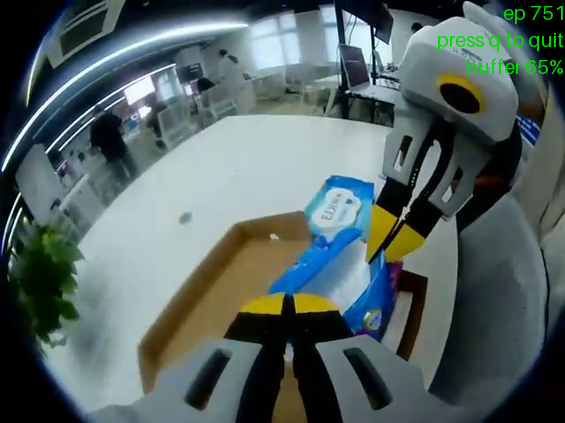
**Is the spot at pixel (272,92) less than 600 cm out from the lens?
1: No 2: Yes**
2

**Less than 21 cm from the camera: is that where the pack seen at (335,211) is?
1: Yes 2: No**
2

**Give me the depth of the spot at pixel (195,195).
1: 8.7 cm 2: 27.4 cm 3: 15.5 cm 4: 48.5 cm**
4

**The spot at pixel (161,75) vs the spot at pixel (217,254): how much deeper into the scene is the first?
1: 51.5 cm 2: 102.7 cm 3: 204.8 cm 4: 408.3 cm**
3

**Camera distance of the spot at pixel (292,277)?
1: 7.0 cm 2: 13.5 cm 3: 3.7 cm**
2

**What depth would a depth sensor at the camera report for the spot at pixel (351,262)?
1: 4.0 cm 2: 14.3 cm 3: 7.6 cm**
2

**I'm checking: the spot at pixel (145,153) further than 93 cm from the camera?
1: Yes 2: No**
1

